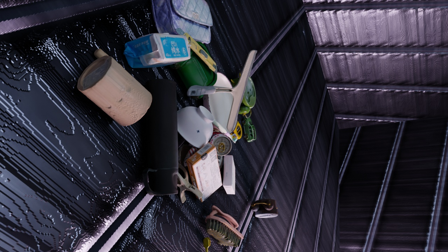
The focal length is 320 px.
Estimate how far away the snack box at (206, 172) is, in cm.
79.2
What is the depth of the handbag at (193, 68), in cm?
84.5
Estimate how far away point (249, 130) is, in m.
1.151
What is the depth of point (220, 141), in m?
0.820
